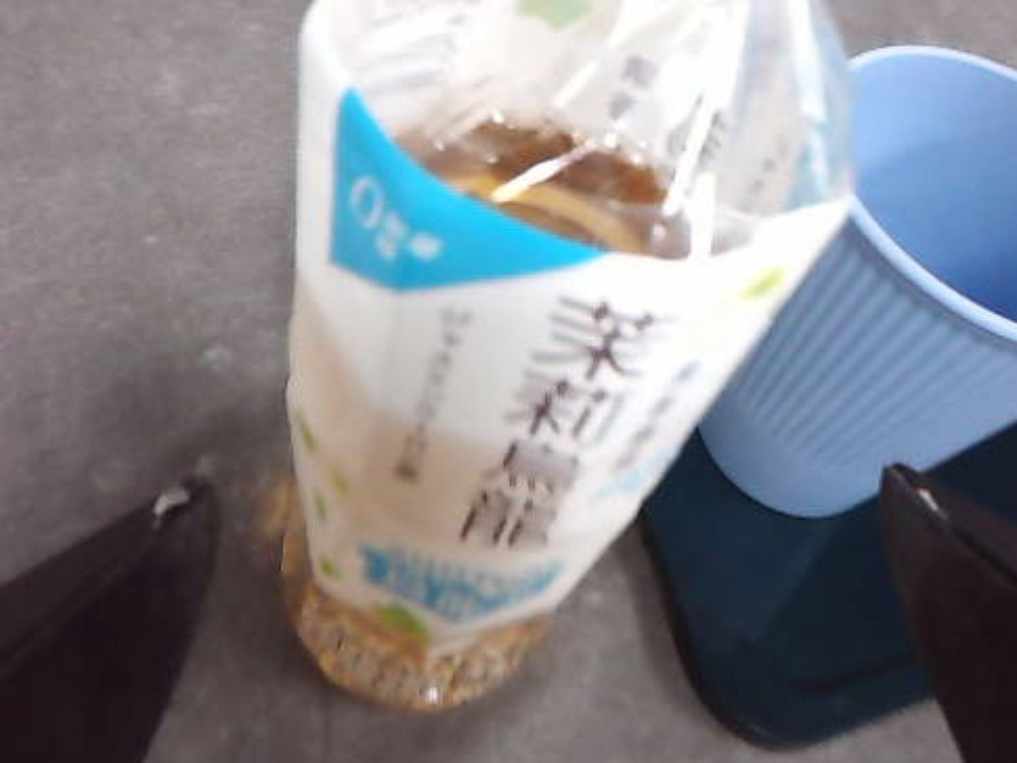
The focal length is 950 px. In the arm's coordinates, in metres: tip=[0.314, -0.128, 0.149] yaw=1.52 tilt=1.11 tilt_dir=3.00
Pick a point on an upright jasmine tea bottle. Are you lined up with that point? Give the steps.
Upright jasmine tea bottle: at (537, 397)
Where the gripper would land if lowered straight down: (560, 498)
Error right in the picture ≈ -0.008 m
Error up in the picture ≈ -0.001 m
Picture right, in the arm's axes = (cos(yaw), sin(yaw)) = (cos(1.52), sin(1.52)) = (0.051, 0.999)
Picture up, in the arm's axes = (-sin(yaw), cos(yaw)) = (-0.999, 0.051)
Move = error right * picture right + error up * picture up = -0.008 * (0.051, 0.999) + (-0.001) * (-0.999, 0.051) = (0.001, -0.008) m
New position = tip + move = (0.314, -0.128) + (0.001, -0.008) = (0.315, -0.136) m
Distance to move = sqrt(0.001^2 + (-0.008)^2) = 0.008 m
Lined up (within 0.02 m)? 0.008 < 0.02, so yes
